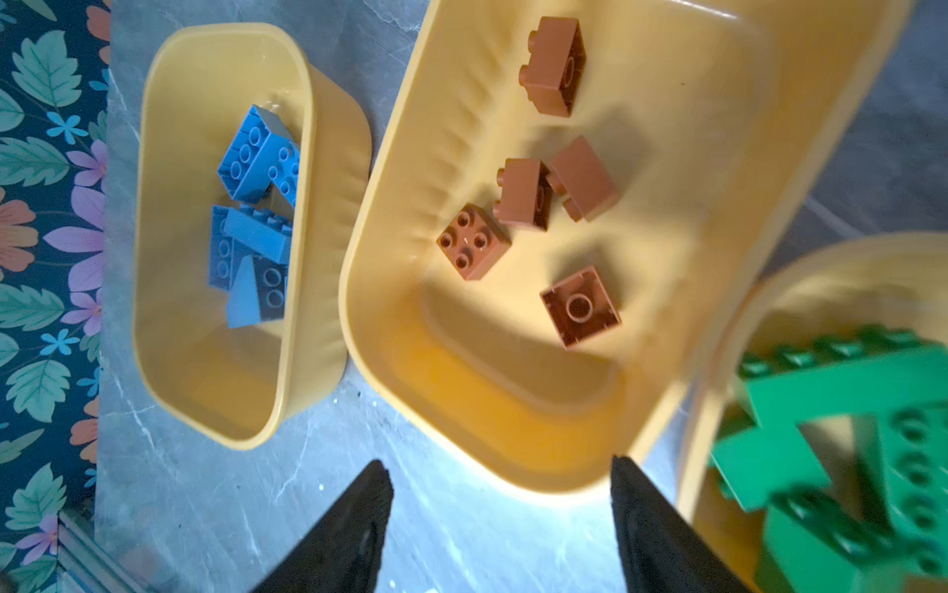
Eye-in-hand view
Suppose someone mistakenly exchanged the positions of the blue brick seen at (258, 229) and the orange-brown brick seen at (472, 241). Would the blue brick seen at (258, 229) end up on the right or left of the orange-brown brick seen at (472, 241) from this camera's view?
(A) left
(B) right
Answer: B
Which word wrongly describes where the orange-brown brick seen at (472, 241) is relative to the blue brick seen at (258, 229), right or left?
(A) right
(B) left
Answer: B
If the camera were level and pointing due north, would the yellow tub seen at (722, 89) be toward the east or west?
(A) east
(B) west
Answer: A
Rotate the picture 90 degrees anticlockwise: which edge, top or bottom, is the yellow tub seen at (722, 89) now closer to?
(A) bottom
(B) top
Answer: B
